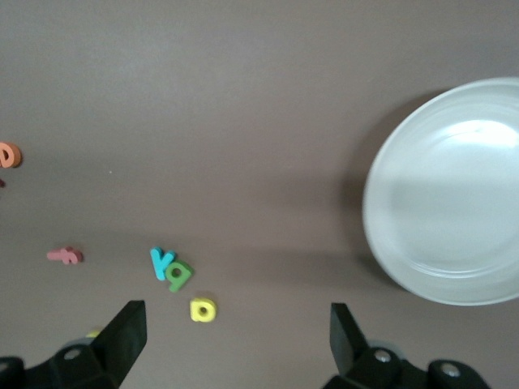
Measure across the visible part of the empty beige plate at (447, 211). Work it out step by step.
Actual size ≈ 18.8 cm
Edges: (440, 94), (440, 302)
Size in pixels = 302 − 94 = 208 px
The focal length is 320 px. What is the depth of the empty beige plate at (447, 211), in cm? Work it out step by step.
Distance from the camera = focal length × actual size / size in pixels = 320 × 18.8 / 208 = 28.9 cm
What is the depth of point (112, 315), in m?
0.350
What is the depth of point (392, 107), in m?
0.276
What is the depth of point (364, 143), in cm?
28.5
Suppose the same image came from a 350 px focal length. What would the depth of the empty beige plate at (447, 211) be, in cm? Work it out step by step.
Distance from the camera = focal length × actual size / size in pixels = 350 × 18.8 / 208 = 31.6 cm
